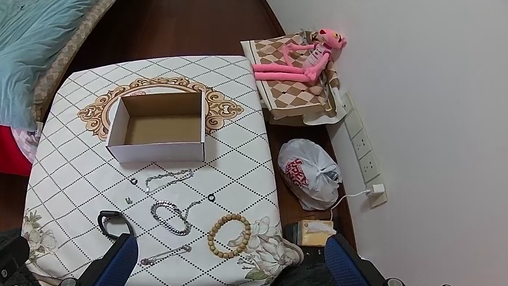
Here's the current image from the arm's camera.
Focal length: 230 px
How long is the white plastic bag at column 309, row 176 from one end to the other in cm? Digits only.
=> 31.9
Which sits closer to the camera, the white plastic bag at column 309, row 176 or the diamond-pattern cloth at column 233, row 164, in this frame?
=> diamond-pattern cloth
